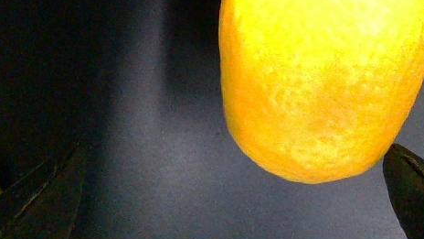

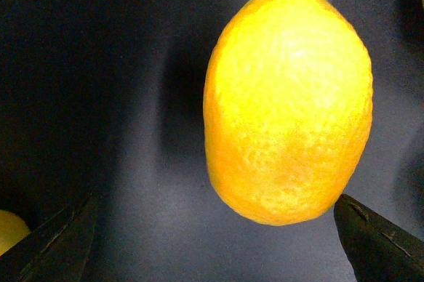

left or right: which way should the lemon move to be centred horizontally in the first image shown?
left
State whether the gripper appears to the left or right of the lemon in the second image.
left
